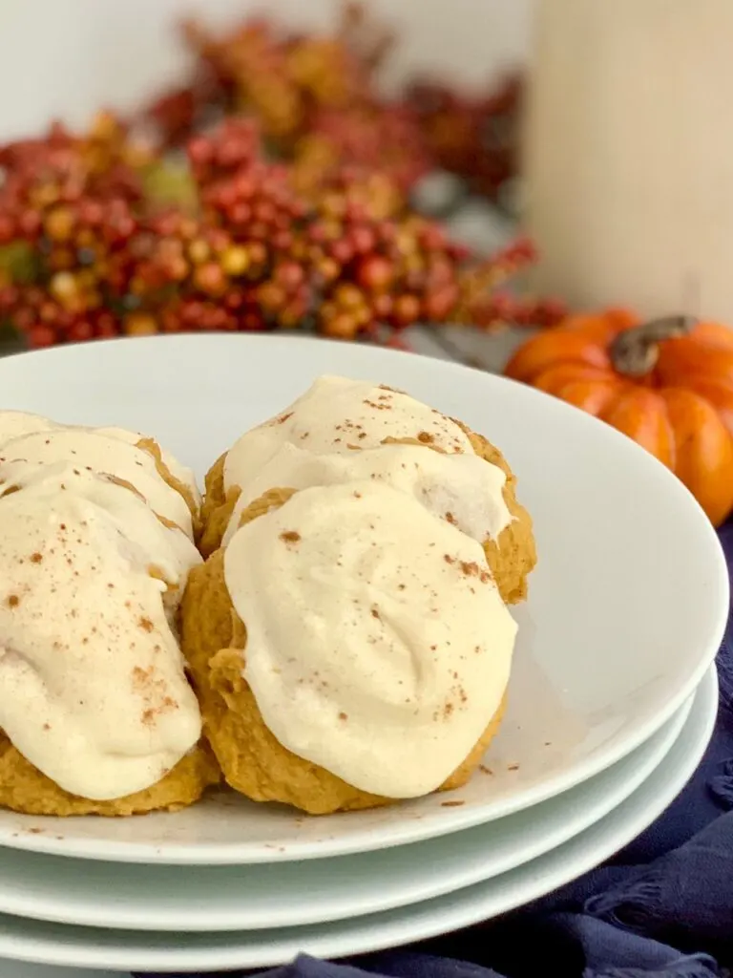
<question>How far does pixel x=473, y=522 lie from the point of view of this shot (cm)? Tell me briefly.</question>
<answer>The z-distance from the camera to pixel x=473, y=522 is 35.6 centimeters.</answer>
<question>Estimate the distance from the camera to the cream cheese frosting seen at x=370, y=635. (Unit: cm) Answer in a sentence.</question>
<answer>The depth of the cream cheese frosting seen at x=370, y=635 is 32.7 centimeters.</answer>
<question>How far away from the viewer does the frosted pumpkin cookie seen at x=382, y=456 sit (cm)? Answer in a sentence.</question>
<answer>The image puts the frosted pumpkin cookie seen at x=382, y=456 at a depth of 35.2 centimeters.</answer>
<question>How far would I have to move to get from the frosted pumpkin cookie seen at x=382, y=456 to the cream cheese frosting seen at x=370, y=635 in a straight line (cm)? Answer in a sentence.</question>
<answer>In the real scene, the frosted pumpkin cookie seen at x=382, y=456 and the cream cheese frosting seen at x=370, y=635 are separated by 4.0 centimeters, point to point.</answer>
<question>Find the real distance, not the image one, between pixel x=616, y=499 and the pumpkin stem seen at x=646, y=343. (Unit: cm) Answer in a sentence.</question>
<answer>The estimated distance from the pumpkin stem seen at x=646, y=343 to pixel x=616, y=499 is 11.0 centimeters.</answer>
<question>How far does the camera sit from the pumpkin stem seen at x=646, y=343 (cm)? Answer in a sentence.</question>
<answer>From the look of it, the pumpkin stem seen at x=646, y=343 is 51.4 centimeters from the camera.</answer>
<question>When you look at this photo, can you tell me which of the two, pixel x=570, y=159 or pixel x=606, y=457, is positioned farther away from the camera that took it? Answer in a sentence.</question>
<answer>Comparing pixel x=570, y=159 with pixel x=606, y=457, the object at greater depth is pixel x=570, y=159.</answer>
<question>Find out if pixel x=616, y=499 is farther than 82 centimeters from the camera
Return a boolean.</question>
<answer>False</answer>
